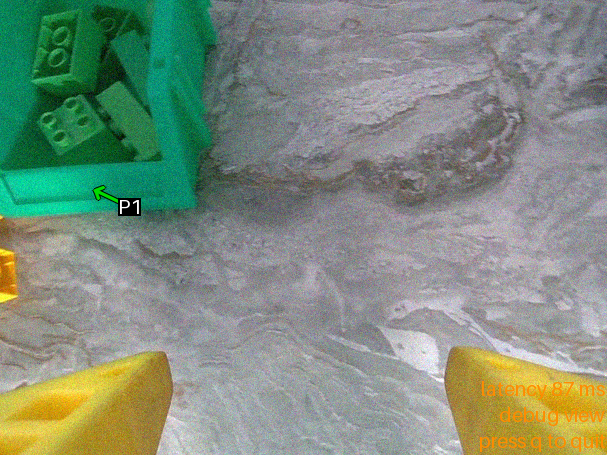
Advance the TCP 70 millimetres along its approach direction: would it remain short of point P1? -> Yes
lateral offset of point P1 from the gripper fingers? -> 121 millimetres to the left
